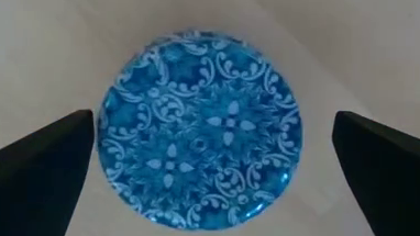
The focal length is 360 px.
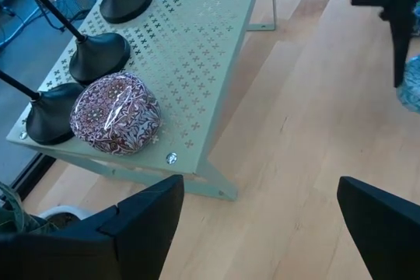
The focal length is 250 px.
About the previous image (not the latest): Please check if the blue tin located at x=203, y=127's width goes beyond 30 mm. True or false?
true

